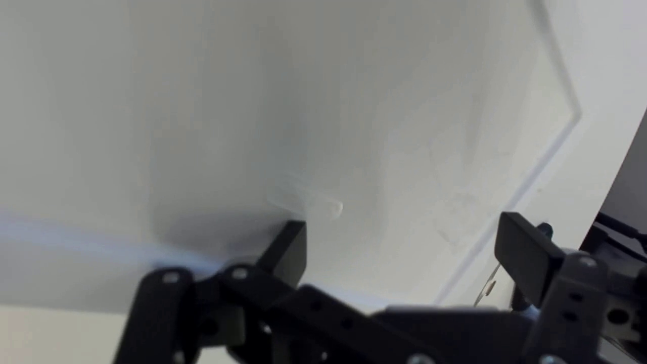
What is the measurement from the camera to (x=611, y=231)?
1454mm

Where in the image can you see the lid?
[354,127]
